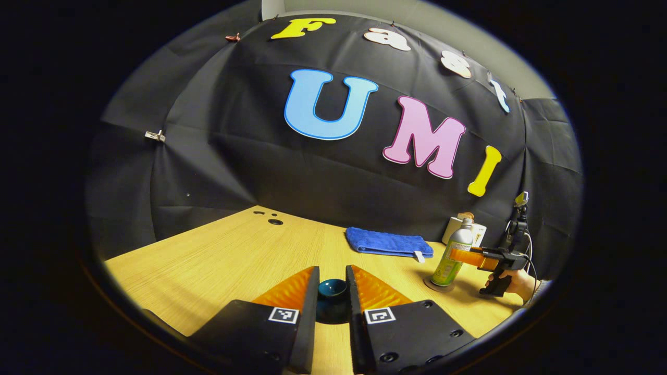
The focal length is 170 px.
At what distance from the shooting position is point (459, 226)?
0.657 metres

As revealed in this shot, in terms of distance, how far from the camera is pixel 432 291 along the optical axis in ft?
0.906

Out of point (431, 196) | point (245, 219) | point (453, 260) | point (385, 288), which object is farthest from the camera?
point (431, 196)

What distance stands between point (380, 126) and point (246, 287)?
698 mm

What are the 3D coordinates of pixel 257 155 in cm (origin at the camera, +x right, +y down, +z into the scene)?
(-31.6, -16.2, 60.6)

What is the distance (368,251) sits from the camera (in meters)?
0.492

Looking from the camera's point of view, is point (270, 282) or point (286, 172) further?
point (286, 172)

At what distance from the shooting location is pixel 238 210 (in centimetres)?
65.8

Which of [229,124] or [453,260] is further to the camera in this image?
[229,124]

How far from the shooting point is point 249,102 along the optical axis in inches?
20.56

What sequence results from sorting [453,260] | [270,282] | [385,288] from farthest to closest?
[453,260], [270,282], [385,288]

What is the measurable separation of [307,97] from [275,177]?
0.388m

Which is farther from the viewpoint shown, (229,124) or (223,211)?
(223,211)

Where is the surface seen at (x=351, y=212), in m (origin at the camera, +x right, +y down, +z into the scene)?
(0.061, 0.099, 0.698)

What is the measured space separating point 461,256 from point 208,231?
592mm

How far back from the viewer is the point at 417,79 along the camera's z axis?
565mm

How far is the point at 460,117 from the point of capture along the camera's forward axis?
59.7 cm

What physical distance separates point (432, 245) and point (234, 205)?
0.944 metres

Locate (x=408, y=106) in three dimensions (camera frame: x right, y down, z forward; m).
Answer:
(0.308, -0.414, 0.592)

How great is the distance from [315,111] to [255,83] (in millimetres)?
316

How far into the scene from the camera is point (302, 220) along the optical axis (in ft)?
2.310

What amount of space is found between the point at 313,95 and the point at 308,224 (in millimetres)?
592

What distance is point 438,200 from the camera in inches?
27.12
